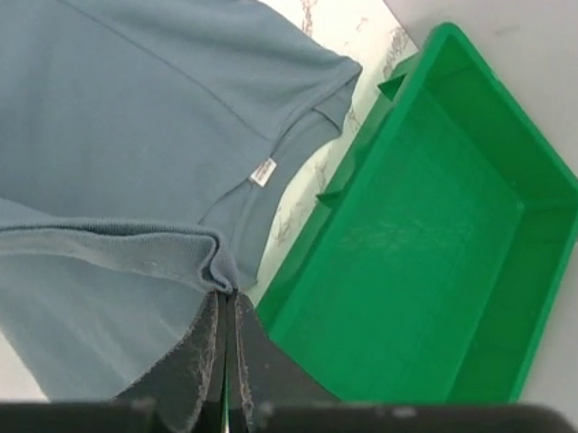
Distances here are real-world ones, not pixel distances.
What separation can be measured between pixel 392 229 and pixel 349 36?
0.575 ft

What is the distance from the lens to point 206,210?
390 mm

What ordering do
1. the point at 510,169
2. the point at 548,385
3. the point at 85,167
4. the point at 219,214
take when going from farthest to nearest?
the point at 510,169 > the point at 548,385 > the point at 219,214 > the point at 85,167

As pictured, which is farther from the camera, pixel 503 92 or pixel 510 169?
pixel 510 169

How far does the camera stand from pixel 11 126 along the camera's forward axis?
31.9cm

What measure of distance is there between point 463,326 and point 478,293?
0.129 ft

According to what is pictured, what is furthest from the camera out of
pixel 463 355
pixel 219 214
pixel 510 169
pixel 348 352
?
pixel 510 169

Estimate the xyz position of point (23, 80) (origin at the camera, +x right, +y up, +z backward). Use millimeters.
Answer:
(-168, 87, -325)

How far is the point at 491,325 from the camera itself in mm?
529

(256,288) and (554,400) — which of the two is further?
(554,400)

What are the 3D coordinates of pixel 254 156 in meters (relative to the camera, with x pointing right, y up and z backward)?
(-0.028, 0.046, -0.417)

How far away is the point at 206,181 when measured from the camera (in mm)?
392

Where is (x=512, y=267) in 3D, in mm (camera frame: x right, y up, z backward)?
(223, -52, -557)

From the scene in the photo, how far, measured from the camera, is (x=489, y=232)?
1.854ft

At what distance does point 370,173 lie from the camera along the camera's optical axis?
0.400m

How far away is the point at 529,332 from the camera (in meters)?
0.498

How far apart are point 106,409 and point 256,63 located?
1.342 ft

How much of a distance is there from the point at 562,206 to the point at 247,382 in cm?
55.7

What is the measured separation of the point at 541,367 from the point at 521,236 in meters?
0.141

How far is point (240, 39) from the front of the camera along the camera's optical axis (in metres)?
0.414

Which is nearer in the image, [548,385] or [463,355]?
[548,385]

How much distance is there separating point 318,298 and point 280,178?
0.101 metres

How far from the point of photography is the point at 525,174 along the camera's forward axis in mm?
564
